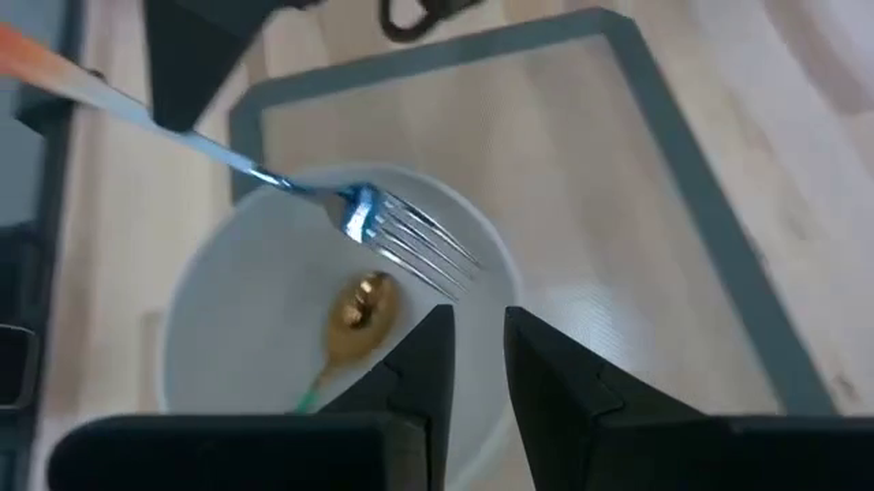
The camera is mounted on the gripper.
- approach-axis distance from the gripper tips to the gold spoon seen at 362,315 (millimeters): 116
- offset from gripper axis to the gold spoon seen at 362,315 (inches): left: 2.0 / down: 2.5
